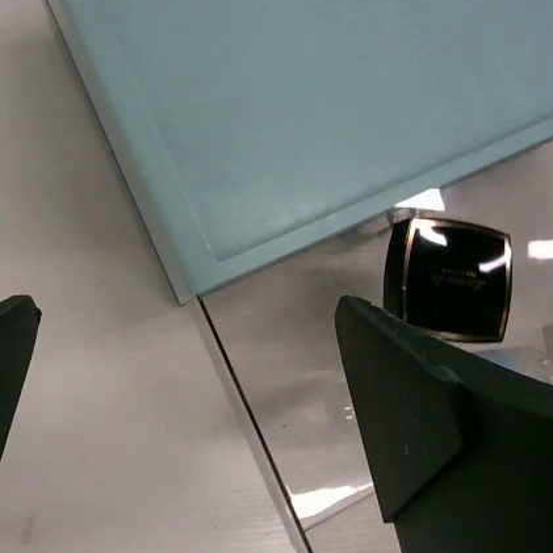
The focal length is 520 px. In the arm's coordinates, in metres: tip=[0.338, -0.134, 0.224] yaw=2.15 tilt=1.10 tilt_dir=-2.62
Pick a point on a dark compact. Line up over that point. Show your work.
Dark compact: at (448, 267)
Going straight down, the gripper lands at: (172, 337)
Error right in the picture ~ 0.146 m
Error up in the picture ~ 0.033 m
Picture right, in the arm's axes = (cos(yaw), sin(yaw)) = (cos(2.15), sin(2.15)) = (-0.547, 0.837)
Picture up, in the arm's axes = (-sin(yaw), cos(yaw)) = (-0.837, -0.547)
Move = error right * picture right + error up * picture up = 0.146 * (-0.547, 0.837) + 0.033 * (-0.837, -0.547) = (-0.107, 0.104) m
Target = tip + move = (0.338, -0.134) + (-0.107, 0.104) = (0.231, -0.030) m
Length of the move = sqrt((-0.107)**2 + 0.104**2) = 0.149 m
Lined up before moving (within 0.02 m)? 0.149 >= 0.02, so no
